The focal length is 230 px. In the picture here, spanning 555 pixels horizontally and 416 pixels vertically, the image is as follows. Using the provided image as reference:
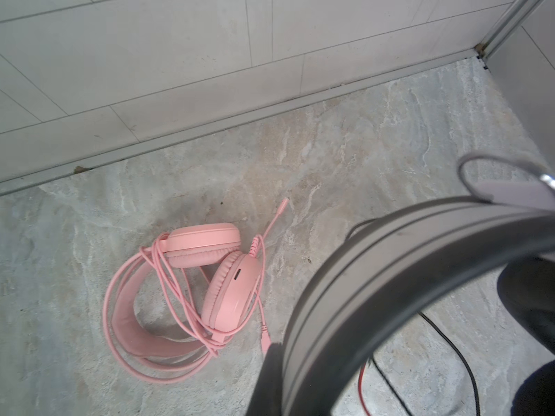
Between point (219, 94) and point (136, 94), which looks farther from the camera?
point (219, 94)

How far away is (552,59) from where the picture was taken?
463 millimetres

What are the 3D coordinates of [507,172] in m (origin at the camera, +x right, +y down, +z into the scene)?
(0.444, -0.063, 0.440)

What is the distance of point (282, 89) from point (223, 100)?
11.9 cm

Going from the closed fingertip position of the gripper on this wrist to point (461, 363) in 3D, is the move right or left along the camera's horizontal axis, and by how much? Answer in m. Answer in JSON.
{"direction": "right", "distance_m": 0.284}

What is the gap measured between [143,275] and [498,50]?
84.6 cm

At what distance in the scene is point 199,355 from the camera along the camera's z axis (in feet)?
1.117

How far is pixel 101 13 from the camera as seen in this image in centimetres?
28.6

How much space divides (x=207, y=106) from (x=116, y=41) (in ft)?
0.517

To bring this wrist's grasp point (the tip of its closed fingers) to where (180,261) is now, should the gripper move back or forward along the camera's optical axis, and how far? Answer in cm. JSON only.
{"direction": "forward", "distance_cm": 20.2}

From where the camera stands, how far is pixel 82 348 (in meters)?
0.339

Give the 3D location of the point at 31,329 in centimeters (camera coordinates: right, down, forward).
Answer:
(-36.6, 17.0, 34.6)

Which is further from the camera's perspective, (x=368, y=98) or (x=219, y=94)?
(x=368, y=98)

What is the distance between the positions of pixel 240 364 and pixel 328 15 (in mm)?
519

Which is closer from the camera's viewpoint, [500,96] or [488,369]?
[488,369]

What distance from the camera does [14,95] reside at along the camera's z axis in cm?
32.6

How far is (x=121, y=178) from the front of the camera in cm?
42.2

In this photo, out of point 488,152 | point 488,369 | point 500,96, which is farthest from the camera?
point 500,96

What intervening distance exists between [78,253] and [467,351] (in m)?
0.637

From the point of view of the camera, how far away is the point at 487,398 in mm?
326

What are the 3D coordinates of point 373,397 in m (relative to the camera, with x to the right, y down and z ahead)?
(0.142, 0.261, 0.325)

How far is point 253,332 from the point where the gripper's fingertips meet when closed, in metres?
0.289

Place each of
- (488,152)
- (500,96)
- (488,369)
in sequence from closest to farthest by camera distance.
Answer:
(488,369), (488,152), (500,96)

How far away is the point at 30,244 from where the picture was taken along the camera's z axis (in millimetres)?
384

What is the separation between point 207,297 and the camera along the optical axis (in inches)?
10.76

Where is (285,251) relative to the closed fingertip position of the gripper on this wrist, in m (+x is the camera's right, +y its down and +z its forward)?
(0.012, 0.014, 0.296)

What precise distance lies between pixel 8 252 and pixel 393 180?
65.7 centimetres
